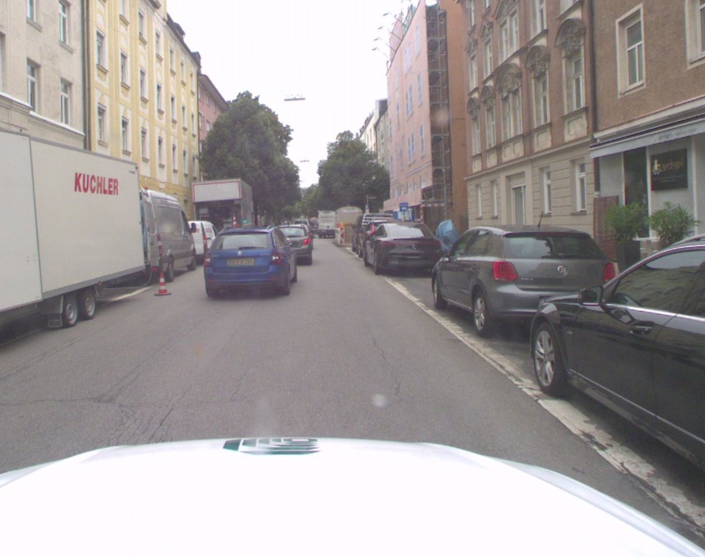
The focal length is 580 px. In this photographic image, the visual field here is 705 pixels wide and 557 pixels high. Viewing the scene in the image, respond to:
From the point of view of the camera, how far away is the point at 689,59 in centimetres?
1430

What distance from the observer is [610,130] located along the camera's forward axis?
17.7m

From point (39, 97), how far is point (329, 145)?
46.2 metres

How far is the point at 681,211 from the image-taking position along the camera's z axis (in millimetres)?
15149

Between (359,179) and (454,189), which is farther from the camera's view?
(359,179)

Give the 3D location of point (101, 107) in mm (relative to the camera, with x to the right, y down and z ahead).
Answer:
(-12755, -8478, 26949)

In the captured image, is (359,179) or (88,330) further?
(359,179)

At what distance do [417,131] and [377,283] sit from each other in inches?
1114

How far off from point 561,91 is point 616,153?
14.1ft

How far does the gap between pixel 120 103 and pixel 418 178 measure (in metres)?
20.9

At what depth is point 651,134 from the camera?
1553 cm

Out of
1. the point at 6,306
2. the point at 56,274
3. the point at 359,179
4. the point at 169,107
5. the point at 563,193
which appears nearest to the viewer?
the point at 6,306

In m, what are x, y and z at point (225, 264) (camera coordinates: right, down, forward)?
(-2.45, -0.26, 10.68)

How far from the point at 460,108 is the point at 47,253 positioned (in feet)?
107

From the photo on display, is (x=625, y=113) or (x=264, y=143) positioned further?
(x=264, y=143)

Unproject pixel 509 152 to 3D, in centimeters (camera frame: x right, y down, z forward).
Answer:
(674, -559, 2661)

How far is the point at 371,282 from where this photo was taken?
14742 millimetres

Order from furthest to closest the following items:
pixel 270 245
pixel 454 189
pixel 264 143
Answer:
pixel 264 143 > pixel 454 189 > pixel 270 245

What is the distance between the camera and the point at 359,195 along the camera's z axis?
61509 millimetres

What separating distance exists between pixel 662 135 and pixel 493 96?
1405 centimetres

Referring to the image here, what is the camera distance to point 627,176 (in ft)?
57.3

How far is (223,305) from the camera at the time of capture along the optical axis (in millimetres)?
10410

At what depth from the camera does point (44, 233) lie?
775 cm
